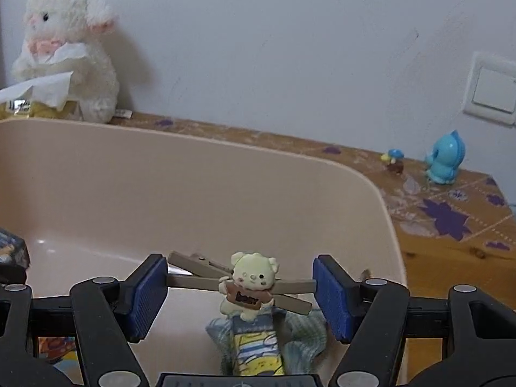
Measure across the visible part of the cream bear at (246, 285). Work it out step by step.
Physical size ~ 1.7 cm
Edge pixels: (219, 282), (270, 289)
Size in pixels = sqrt((270 - 219)**2 + (289 - 282)**2) = 51 px
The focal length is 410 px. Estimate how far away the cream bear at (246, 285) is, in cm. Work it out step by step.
Depth = focal length * physical size / size in pixels = 410 * 1.7 / 51 = 13.7 cm
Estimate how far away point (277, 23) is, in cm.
50.0
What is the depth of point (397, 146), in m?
0.53
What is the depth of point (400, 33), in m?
0.47
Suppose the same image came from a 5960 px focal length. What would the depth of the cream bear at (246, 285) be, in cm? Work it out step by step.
Depth = focal length * physical size / size in pixels = 5960 * 1.7 / 51 = 198.7 cm
